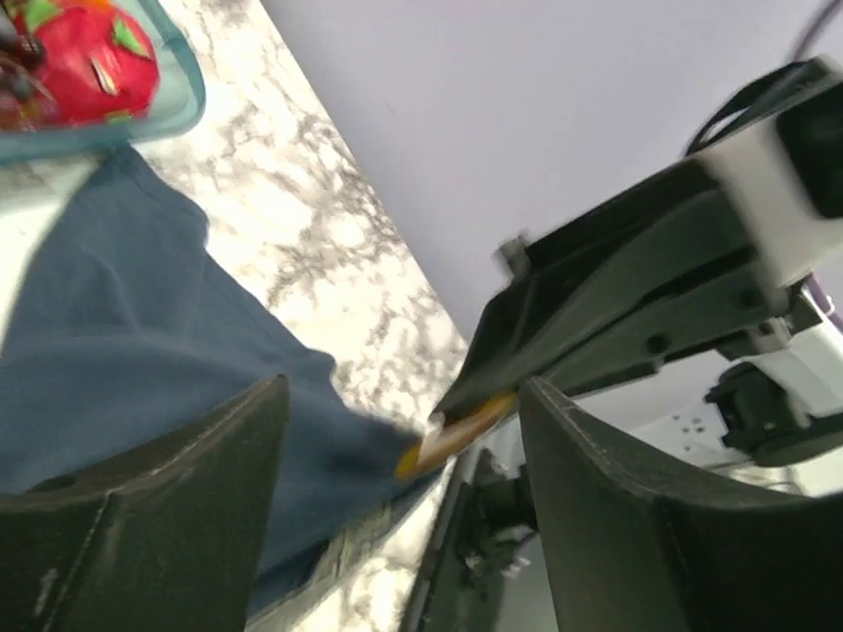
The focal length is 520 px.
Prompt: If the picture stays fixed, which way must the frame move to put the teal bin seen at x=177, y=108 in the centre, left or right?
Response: left

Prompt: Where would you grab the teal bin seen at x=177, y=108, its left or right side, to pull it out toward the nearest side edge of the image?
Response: left

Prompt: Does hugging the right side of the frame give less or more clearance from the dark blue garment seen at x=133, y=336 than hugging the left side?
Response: more

